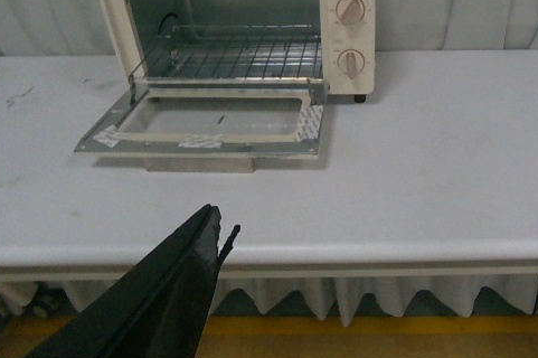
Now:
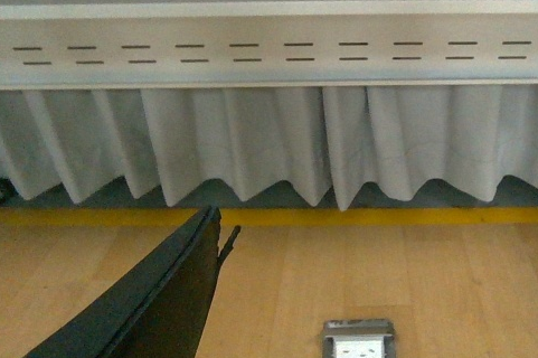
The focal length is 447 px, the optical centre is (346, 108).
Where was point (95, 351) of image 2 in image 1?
on the gripper
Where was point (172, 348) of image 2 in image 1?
on the gripper
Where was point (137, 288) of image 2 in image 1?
on the gripper
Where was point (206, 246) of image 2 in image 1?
on the gripper
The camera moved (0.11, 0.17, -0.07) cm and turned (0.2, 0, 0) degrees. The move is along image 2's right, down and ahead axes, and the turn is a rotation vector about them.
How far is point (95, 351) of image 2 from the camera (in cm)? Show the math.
In image 1: it moves with the camera, so can't triangulate
Depth ≈ 6.1 cm
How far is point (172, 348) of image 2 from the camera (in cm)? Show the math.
In image 1: it moves with the camera, so can't triangulate
Depth ≈ 7.8 cm
